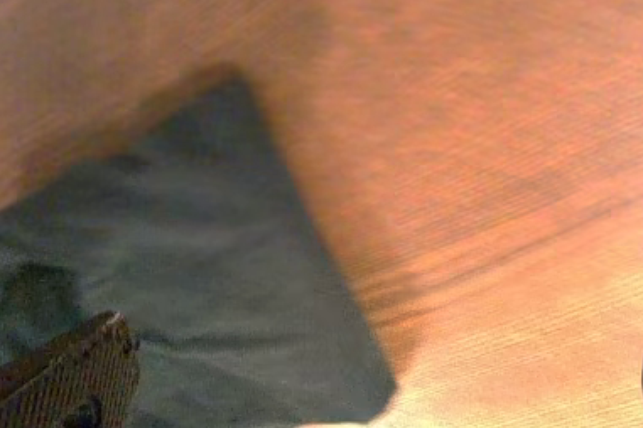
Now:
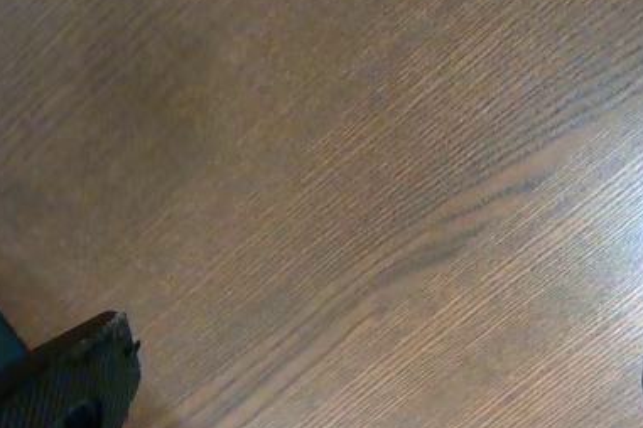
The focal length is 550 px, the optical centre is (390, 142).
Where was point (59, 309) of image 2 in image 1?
[326, 140]
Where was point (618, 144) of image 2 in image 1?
out of view
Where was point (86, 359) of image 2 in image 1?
on the gripper
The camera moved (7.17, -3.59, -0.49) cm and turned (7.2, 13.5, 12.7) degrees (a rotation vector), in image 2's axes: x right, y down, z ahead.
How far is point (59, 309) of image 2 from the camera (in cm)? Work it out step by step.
In image 1: (326, 140)
Lens distortion: small
Without the rotation = (326, 140) rotated by (-7.2, -13.5, -12.7) degrees = (197, 241)
Parallax in x = 197 - 59 = 138 px
Pixels from centre = 197 - 390 = -193 px
Depth = (focal length * move right - pixels from centre * move ahead) / parallax = (550 * 7.17 - (-193) * (-0.49)) / 138 = (3943.5 - 94.57) / 138 = 3848.93 / 138 = 27.9 cm
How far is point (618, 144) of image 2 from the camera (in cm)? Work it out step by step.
In image 1: out of view, so can't triangulate
Depth by eye ≈ 25.3 cm
